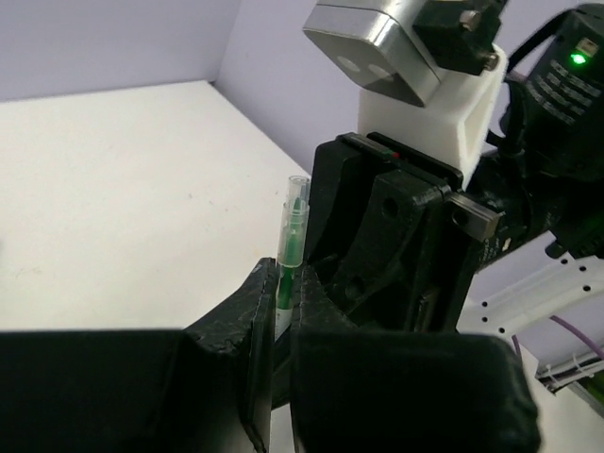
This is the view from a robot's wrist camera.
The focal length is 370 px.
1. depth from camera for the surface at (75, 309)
43.0 cm
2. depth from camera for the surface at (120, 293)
46.5 cm
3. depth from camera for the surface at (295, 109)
83.5 cm
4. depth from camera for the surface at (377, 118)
14.7 cm
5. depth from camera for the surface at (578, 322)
68.2 cm
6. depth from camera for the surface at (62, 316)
41.9 cm
